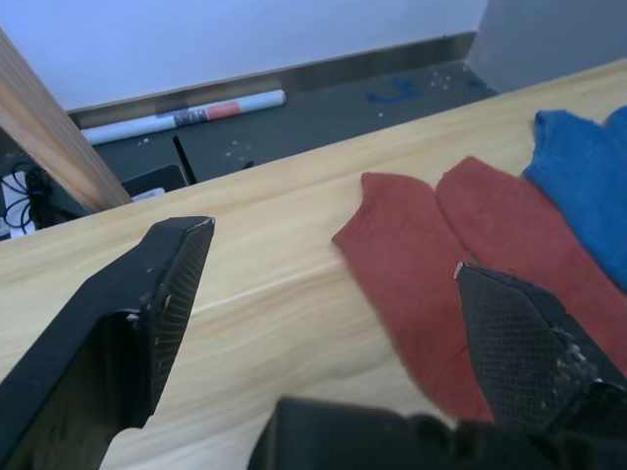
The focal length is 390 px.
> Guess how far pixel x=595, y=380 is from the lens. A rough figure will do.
0.06 meters.
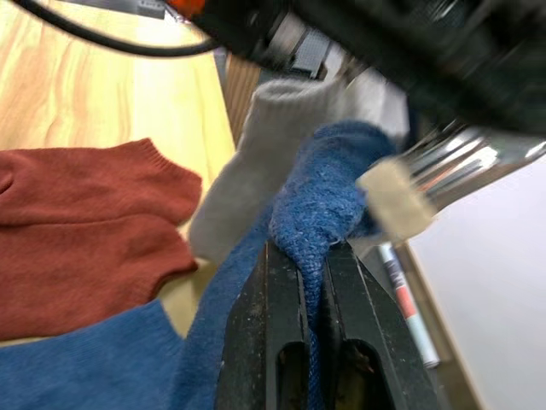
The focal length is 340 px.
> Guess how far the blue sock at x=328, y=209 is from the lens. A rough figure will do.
0.08 meters.
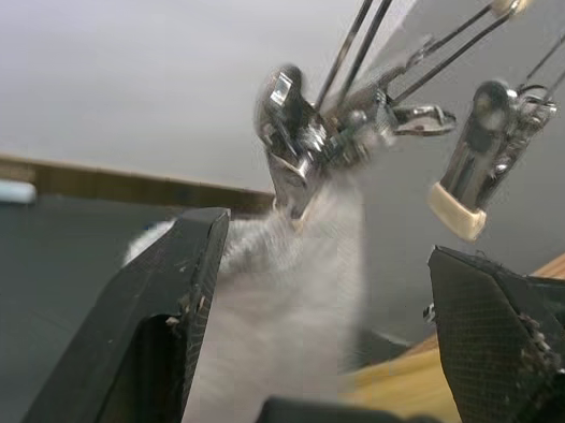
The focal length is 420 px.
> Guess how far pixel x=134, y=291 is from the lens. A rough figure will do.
0.07 meters.
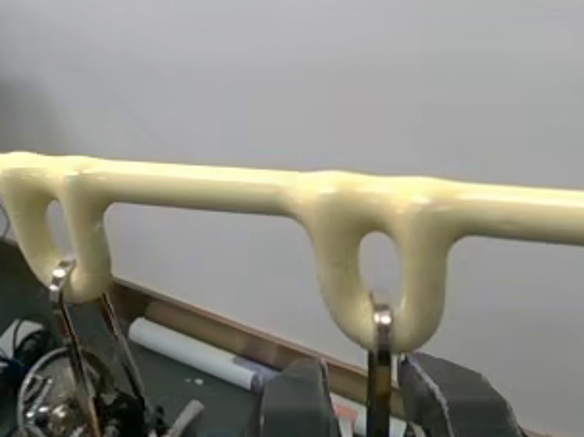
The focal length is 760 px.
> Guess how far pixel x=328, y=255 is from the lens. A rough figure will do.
0.09 meters.
